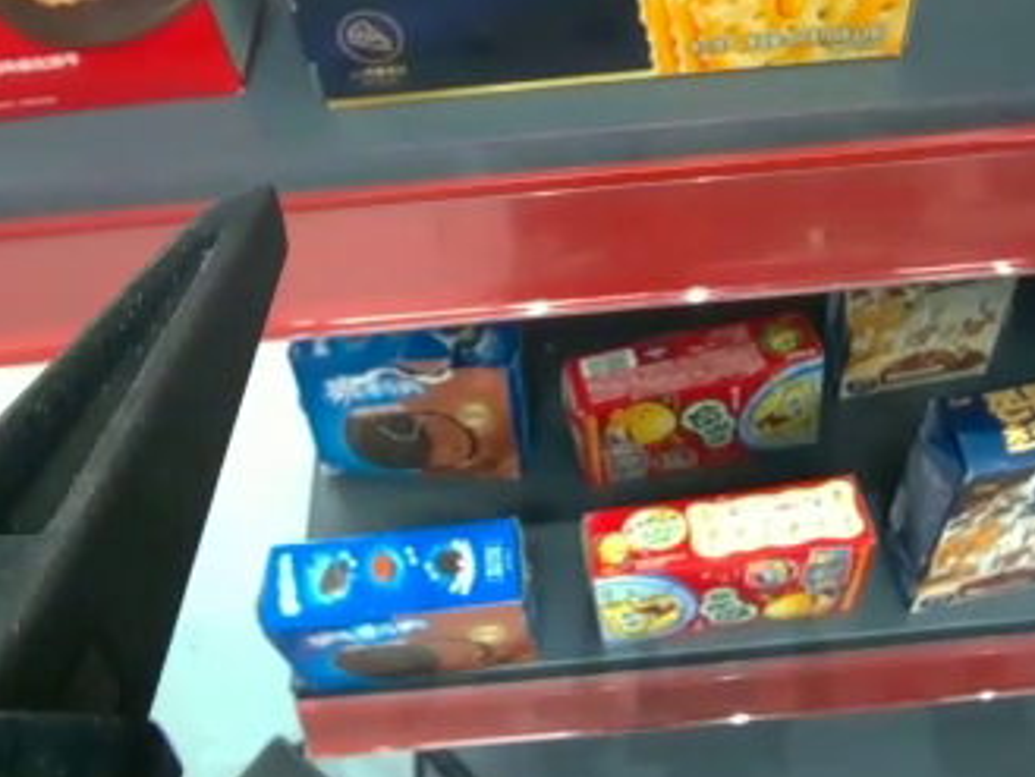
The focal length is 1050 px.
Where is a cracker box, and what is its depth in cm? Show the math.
Position in the image: (747, 558)
Endpoints: (592, 580), (872, 541)
Span in the image = sqrt((872 - 592)^2 + (580 - 541)^2) = 283 px
True span ≈ 14.3 cm
Depth = focal length * true span / span in the image = 1050 * 14.3 / 283 = 53.1 cm
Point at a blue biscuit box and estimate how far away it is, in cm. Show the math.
Position in the image: (391, 605)
Endpoints: (263, 624), (526, 590)
Span in the image = sqrt((526 - 263)^2 + (624 - 590)^2) = 265 px
True span ≈ 12.8 cm
Depth = focal length * true span / span in the image = 1050 * 12.8 / 265 = 50.7 cm
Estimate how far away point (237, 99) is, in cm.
27.1
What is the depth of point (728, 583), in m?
0.54
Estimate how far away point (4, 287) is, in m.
0.26
